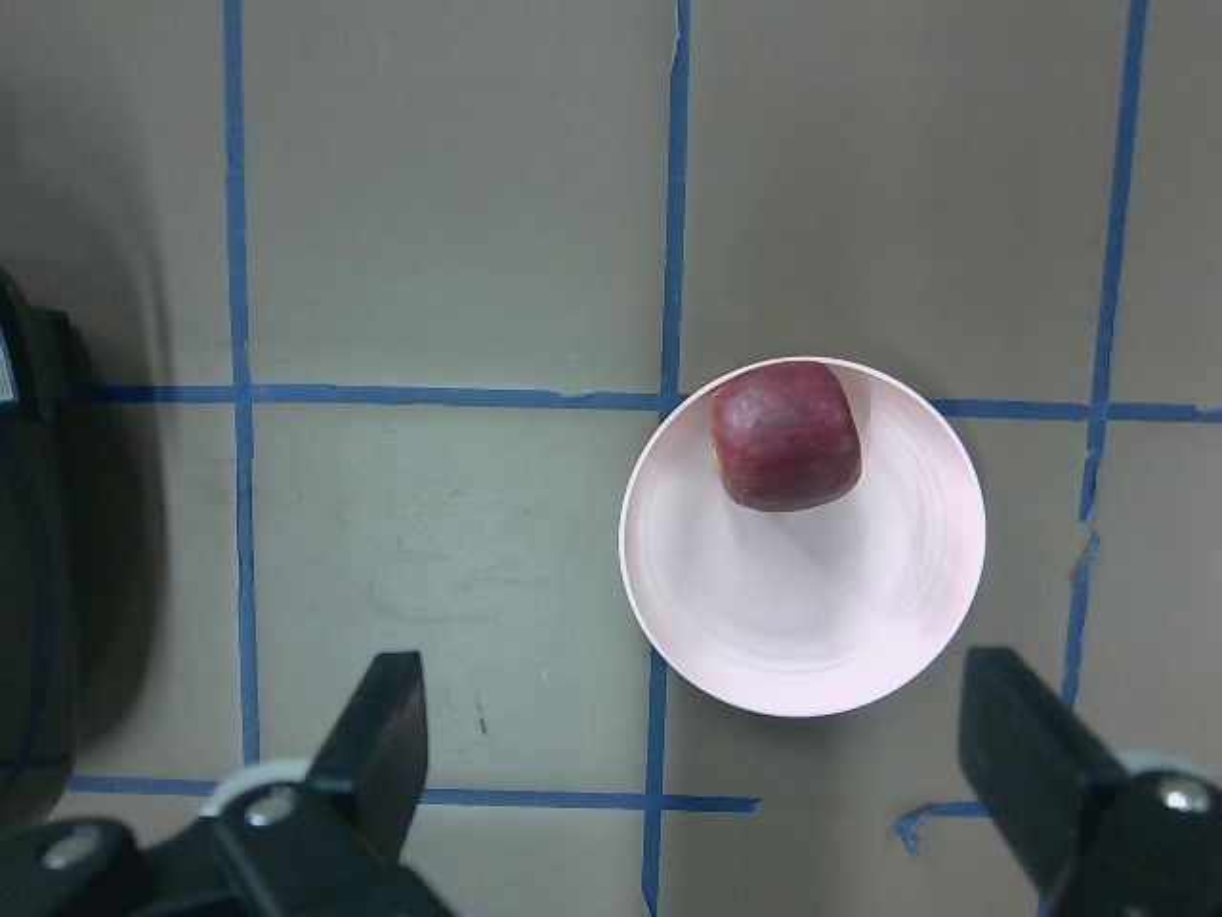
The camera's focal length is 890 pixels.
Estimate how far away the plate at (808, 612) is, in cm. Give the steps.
Real size ≈ 19.9 cm
Edges: (619, 536), (986, 536)
Size in pixels = 986 - 619 = 367 px
Depth = focal length × real size / size in pixels = 890 × 19.9 / 367 = 48.3 cm
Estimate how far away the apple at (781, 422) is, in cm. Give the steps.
Real size ≈ 7.5 cm
Edges: (769, 364), (800, 509)
Size in pixels = √((800 - 769)² + (509 - 364)²) = 148 px
Depth = focal length × real size / size in pixels = 890 × 7.5 / 148 = 45.1 cm
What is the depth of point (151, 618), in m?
0.520
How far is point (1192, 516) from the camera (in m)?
0.508
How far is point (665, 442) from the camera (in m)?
0.486
